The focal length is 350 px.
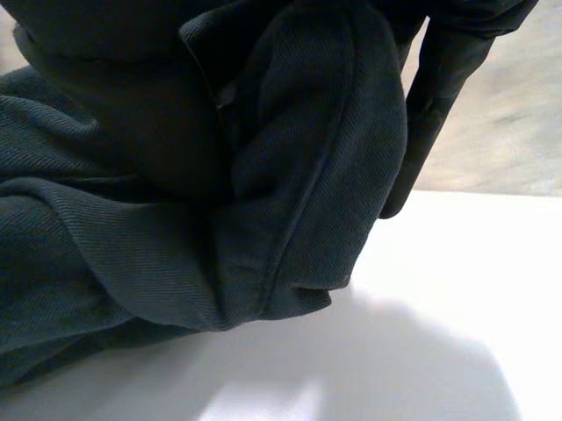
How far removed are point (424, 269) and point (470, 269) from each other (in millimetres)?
33

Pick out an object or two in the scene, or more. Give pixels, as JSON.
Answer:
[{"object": "bunched dark navy cloth garment", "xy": [132, 219]}]

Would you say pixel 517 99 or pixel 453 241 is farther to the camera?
pixel 517 99

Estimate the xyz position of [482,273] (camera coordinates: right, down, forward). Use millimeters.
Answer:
(142, 45, 238)

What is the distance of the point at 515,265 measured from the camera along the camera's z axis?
0.822ft

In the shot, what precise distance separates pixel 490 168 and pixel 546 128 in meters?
0.082

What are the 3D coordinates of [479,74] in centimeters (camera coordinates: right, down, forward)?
(27.4, -18.3, 46.8)

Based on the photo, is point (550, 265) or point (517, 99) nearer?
point (550, 265)

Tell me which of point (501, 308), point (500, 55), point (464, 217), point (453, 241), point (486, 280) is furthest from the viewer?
point (500, 55)

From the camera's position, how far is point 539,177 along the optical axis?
47.4 cm

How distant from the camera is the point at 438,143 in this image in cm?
50.5

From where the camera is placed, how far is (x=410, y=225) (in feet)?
1.140

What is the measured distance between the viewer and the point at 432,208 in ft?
1.379

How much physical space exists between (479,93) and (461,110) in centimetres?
3.0

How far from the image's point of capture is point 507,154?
48.1 cm

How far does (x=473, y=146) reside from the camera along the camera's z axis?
1.612 feet

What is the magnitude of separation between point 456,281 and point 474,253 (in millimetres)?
62

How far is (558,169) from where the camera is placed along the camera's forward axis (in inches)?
18.33
